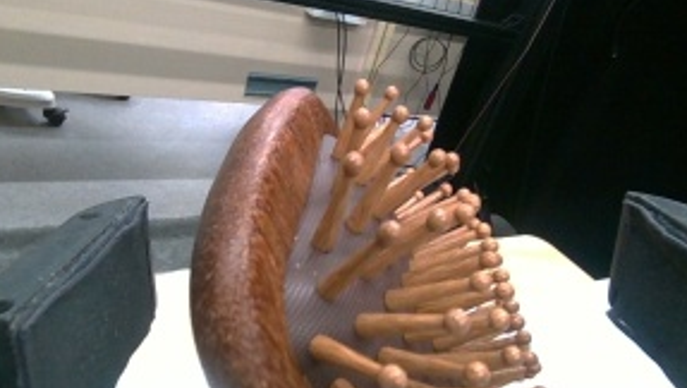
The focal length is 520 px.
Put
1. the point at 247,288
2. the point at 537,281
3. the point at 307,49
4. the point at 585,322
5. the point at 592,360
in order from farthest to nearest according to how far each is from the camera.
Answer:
the point at 307,49 → the point at 537,281 → the point at 585,322 → the point at 592,360 → the point at 247,288

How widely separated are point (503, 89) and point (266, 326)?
4.371 feet

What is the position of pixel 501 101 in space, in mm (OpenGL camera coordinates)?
(396, 232, -1312)

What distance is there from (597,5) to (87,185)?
140.8 cm

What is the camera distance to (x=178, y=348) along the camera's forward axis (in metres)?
0.301

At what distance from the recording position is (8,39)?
1.059 metres

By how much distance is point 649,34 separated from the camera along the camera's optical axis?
4.008ft

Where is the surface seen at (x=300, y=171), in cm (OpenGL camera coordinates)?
(-0.7, 0.4, -8.5)

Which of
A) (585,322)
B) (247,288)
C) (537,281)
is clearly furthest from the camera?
(537,281)

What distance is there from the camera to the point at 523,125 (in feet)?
4.557

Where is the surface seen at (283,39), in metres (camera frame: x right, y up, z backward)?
(-0.157, 0.404, -1.349)

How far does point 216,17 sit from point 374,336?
4.218ft

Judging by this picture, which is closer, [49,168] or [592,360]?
[592,360]

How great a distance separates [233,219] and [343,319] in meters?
0.020

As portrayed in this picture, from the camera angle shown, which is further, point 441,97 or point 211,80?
point 441,97

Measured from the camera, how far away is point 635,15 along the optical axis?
124.4 cm

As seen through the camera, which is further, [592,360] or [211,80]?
[211,80]

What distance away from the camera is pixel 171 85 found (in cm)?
128.9

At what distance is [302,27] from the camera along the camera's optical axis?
1.350m

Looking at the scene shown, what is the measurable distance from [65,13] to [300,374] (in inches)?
48.79

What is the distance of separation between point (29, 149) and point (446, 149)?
121.0 cm

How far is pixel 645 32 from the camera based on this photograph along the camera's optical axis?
48.47 inches

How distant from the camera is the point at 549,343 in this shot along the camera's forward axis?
40.4cm
